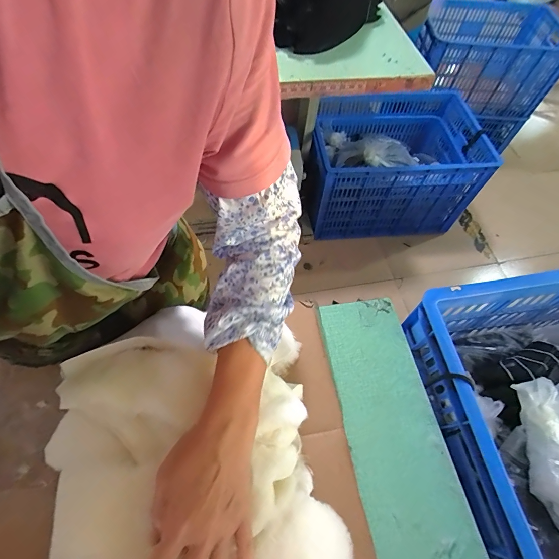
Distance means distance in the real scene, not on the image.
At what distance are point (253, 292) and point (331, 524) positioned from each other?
0.24 metres

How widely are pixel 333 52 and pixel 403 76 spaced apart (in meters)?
0.20

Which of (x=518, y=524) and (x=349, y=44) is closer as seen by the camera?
(x=518, y=524)

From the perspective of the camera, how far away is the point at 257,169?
0.848 feet

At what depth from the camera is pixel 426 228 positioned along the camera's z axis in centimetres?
150.0

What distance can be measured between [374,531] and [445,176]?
1234 mm

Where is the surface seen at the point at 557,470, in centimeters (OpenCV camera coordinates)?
(31.7, 21.8, 37.5)

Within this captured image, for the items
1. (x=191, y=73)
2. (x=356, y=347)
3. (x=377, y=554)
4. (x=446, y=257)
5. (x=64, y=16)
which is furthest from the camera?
(x=446, y=257)

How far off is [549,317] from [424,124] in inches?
45.37

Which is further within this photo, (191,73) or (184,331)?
(184,331)

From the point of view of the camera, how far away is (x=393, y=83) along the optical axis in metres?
0.83

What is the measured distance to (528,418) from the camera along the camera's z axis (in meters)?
0.42

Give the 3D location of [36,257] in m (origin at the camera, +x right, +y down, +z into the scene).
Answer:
(-0.146, -0.013, 0.198)

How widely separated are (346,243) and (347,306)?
3.521 ft

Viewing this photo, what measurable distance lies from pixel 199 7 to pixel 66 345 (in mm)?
351

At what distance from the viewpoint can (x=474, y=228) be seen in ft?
5.02

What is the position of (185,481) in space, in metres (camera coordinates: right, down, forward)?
(-0.076, 0.164, 0.267)

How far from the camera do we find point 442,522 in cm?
38.2

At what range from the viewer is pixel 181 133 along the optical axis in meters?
0.18

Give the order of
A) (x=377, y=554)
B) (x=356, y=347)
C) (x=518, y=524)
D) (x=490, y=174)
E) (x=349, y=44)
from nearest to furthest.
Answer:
(x=518, y=524)
(x=377, y=554)
(x=356, y=347)
(x=349, y=44)
(x=490, y=174)

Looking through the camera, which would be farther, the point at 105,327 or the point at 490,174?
the point at 490,174

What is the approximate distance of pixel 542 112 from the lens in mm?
2045

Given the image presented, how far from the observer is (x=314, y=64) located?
0.84 m
